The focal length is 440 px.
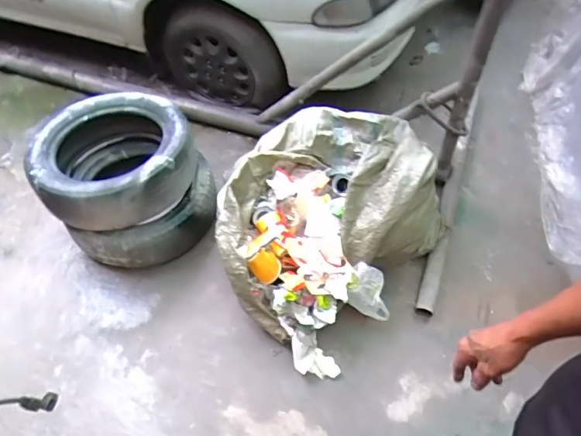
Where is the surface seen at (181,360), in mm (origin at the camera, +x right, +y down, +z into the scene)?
(-342, 447, 1371)

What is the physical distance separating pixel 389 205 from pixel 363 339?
1.409 feet

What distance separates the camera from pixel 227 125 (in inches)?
78.11

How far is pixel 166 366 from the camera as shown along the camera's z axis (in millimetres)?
1367

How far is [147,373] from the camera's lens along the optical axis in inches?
53.02

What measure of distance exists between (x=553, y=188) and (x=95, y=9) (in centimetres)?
209.5

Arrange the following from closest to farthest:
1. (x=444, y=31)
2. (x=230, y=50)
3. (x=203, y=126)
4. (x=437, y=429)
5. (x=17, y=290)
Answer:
(x=437, y=429), (x=17, y=290), (x=230, y=50), (x=203, y=126), (x=444, y=31)

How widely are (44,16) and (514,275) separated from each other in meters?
2.434

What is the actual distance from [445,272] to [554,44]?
59.29 inches

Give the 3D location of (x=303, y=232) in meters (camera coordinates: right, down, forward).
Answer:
(0.042, 0.047, 1.418)

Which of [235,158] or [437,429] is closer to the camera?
[437,429]

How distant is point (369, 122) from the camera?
144.5 centimetres

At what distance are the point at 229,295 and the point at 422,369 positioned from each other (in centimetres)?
65.5

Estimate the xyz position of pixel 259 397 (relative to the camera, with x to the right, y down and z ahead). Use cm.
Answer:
(-9.4, 53.5, 130.0)

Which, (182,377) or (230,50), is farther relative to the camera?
(230,50)

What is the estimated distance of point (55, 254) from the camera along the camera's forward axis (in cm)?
161.4

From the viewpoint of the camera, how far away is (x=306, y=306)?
128.5 centimetres

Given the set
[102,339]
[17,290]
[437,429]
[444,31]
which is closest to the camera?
[437,429]

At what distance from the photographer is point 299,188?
1.445 meters

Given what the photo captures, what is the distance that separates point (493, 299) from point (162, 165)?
1.186m

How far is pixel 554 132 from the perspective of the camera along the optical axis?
191.9 centimetres

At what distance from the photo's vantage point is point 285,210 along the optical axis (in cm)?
142.7

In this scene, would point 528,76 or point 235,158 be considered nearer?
point 235,158
